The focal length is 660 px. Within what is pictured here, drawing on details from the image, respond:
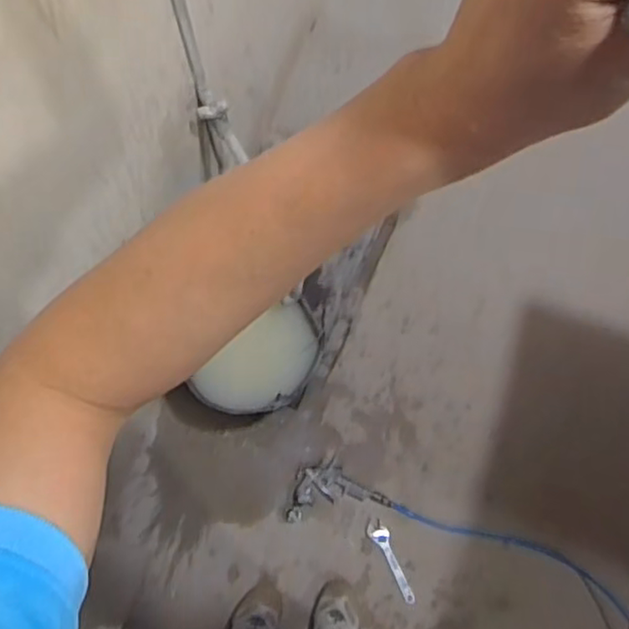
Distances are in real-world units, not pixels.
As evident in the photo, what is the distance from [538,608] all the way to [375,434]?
52.1cm

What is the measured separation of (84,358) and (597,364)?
1.543 metres

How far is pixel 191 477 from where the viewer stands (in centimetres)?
158.3

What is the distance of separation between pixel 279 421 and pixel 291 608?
1.372 ft

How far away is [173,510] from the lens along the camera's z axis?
1552 mm

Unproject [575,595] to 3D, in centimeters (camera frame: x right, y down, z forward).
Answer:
(58.0, 62.3, 146.3)

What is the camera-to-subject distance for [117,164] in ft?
3.443

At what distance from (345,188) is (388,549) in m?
1.389

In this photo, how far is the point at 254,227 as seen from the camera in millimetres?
275

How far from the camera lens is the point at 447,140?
9.23 inches

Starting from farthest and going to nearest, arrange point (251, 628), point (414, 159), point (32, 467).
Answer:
point (251, 628), point (32, 467), point (414, 159)

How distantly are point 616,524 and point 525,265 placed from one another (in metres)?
0.673

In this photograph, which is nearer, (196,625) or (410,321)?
(196,625)

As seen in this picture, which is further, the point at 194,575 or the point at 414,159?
the point at 194,575

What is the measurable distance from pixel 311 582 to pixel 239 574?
167 mm

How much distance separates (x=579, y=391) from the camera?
1.664 m

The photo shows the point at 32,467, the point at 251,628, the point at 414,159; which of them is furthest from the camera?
the point at 251,628

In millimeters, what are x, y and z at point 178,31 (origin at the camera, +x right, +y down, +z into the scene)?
(-233, -486, 1133)

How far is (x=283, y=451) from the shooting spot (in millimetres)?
1593

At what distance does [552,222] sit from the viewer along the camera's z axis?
1.628 meters

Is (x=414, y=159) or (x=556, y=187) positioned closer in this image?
(x=414, y=159)

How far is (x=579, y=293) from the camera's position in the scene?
162.5cm

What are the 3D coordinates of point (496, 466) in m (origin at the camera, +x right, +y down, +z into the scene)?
(0.492, 0.411, 1.784)
